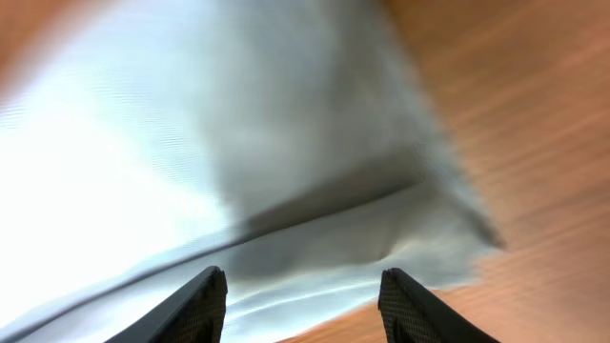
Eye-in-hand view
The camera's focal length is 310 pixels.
### How far is the point at (417, 211) from where the picture was taken? Write numbers in words.
eleven centimetres

### What's the depth to the point at (381, 95)? Write numbers in words.
nine centimetres

### Tell me which of the point at (96, 275) and the point at (405, 65) sits nearer to the lens.
the point at (405, 65)

### Taking depth into account, what's the distance between the point at (584, 64) and the point at (332, 69)? Write numbers in words.
seven centimetres

### What's the length of the vector from the point at (96, 275) to the point at (103, 77)? Write numbers in words.
eleven centimetres

### How long would a straight line from the point at (405, 65) to the point at (381, 95) be? Write numbers in words.
one centimetre

### distance camera the point at (584, 64)
Write numbers in words.
eight centimetres

